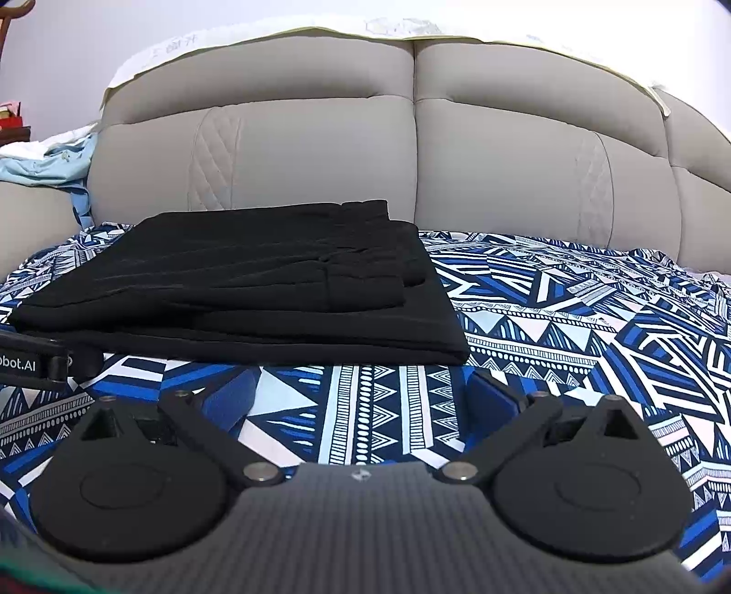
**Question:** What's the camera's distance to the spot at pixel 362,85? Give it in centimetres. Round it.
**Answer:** 52 cm.

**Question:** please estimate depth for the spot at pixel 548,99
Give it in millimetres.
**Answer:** 495 mm.

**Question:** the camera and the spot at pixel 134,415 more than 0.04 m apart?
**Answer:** Yes.

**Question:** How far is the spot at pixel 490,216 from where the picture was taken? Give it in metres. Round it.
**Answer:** 0.52 m.

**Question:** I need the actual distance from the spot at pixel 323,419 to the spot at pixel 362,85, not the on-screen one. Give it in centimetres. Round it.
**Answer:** 57 cm.

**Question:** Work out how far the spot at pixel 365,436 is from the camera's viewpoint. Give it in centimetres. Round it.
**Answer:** 13 cm.

